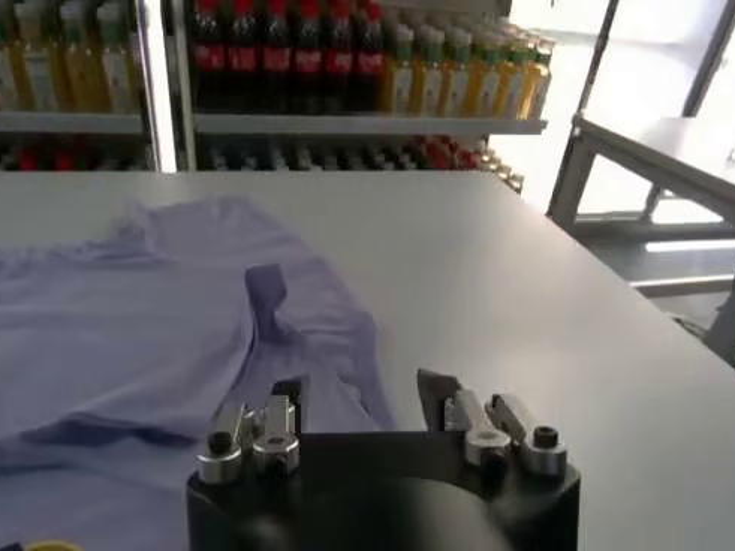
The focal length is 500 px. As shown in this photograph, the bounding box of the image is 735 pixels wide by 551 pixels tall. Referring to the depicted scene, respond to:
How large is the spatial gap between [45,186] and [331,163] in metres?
0.825

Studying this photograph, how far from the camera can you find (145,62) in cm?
90.2

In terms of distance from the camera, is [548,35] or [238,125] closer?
[238,125]

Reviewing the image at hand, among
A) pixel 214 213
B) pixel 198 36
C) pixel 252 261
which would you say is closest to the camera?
pixel 252 261

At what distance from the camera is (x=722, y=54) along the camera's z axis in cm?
198.2

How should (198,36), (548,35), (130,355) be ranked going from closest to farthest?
1. (130,355)
2. (198,36)
3. (548,35)

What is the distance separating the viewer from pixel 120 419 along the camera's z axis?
287mm

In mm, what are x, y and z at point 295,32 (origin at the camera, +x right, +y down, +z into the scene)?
(-156, -525, 1070)

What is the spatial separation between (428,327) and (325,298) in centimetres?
9.2

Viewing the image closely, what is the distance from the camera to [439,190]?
2.145 feet

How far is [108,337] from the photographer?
1.166 feet

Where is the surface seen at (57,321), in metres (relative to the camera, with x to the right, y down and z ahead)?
(-0.233, 0.034, 0.363)

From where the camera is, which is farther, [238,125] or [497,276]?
[238,125]

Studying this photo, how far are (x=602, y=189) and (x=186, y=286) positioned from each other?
227.9 centimetres

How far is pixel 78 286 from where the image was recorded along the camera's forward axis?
404 mm

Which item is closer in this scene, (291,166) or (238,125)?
(238,125)

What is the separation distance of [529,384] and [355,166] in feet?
3.366

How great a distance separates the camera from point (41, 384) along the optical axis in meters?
0.310

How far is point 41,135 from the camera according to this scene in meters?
1.177

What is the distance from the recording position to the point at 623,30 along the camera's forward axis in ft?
6.153

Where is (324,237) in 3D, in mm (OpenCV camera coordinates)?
(-46, -40, 521)

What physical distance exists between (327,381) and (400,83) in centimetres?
97.4

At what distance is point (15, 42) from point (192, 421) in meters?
1.039
